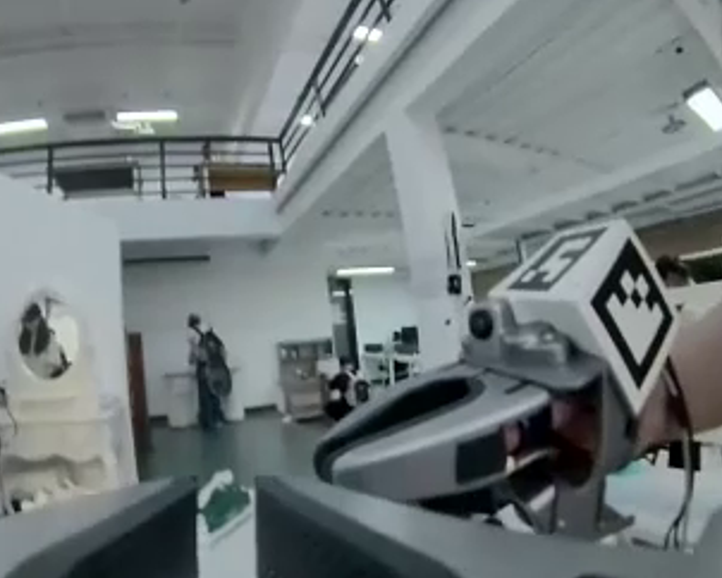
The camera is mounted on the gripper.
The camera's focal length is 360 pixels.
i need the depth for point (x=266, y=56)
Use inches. 185 inches
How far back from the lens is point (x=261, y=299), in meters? 5.13 meters
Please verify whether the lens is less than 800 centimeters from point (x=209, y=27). yes
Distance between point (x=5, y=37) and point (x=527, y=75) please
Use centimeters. 654 centimeters
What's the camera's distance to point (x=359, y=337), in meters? 5.84 meters
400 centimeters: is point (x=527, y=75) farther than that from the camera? no
